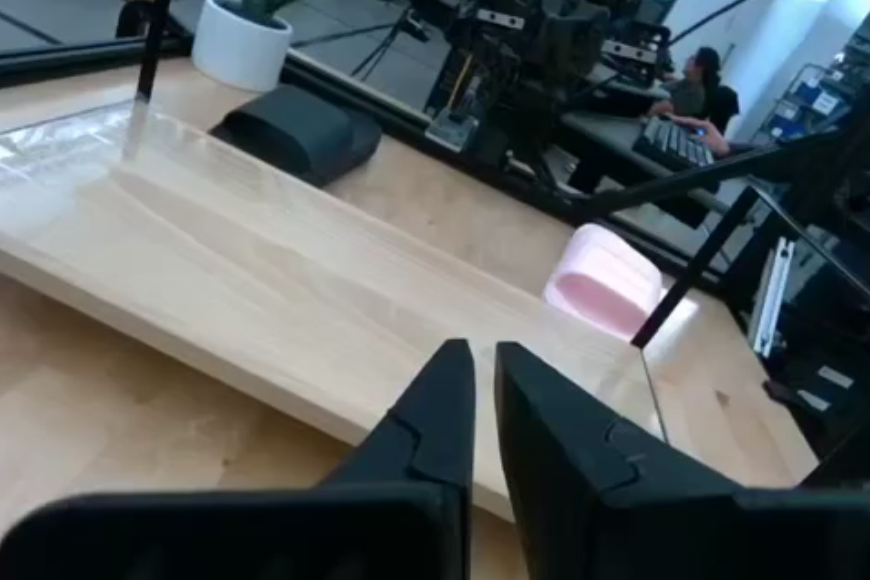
<question>Distance from the jaw tips to the pink slide along the approach axis, in cm?</question>
<answer>36.4</answer>
<question>What is the lateral distance, with direction, from the gripper tips to the pink slide, in cm?</question>
<answer>right: 13.6</answer>
